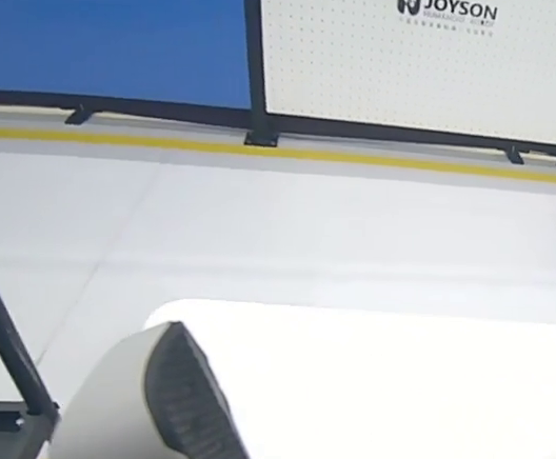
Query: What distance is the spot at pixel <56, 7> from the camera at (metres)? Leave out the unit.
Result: 2.25
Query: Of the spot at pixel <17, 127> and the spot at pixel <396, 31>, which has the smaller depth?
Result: spot at pixel <396, 31>
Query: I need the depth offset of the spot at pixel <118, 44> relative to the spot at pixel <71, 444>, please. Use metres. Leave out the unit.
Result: 2.21
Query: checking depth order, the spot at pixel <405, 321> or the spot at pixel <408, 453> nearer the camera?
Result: spot at pixel <408, 453>
